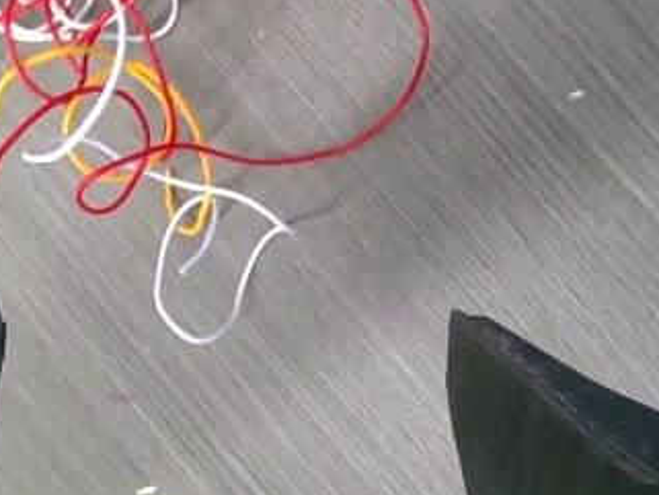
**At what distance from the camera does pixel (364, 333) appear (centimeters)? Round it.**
28 cm

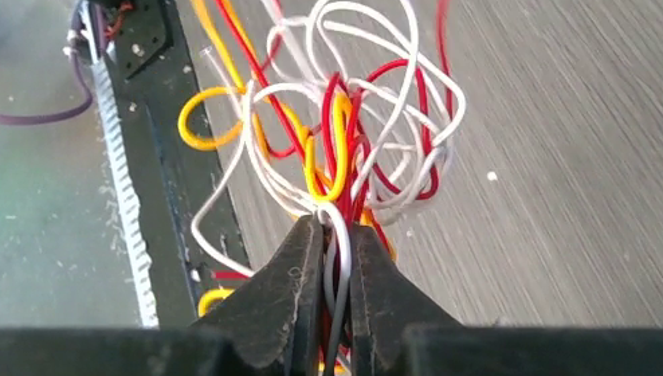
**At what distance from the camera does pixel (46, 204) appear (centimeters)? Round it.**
61 cm

